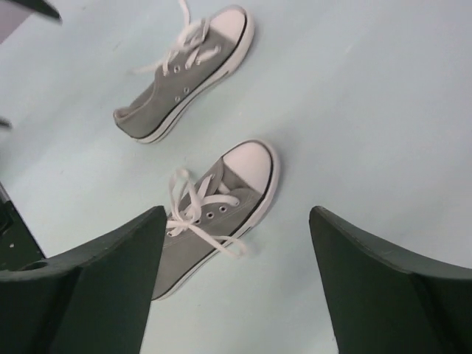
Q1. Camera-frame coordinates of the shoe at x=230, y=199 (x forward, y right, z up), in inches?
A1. 13.1, -0.4, -0.9

